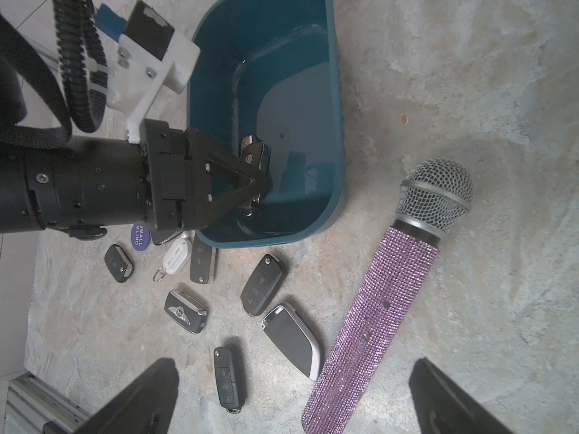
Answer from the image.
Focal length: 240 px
- If something is placed just right of the black car key at pixel (266,279) in the picture, is it on the side of the black car key at pixel (266,279) that faces the purple rhinestone microphone?
- yes
- If you had to point to where the purple rhinestone microphone is, would you point right or left of centre?
- right
- If you rotated this photo by 180 degrees, would the black car key at pixel (266,279) be the lower of the two, compared with the purple rhinestone microphone?
- no
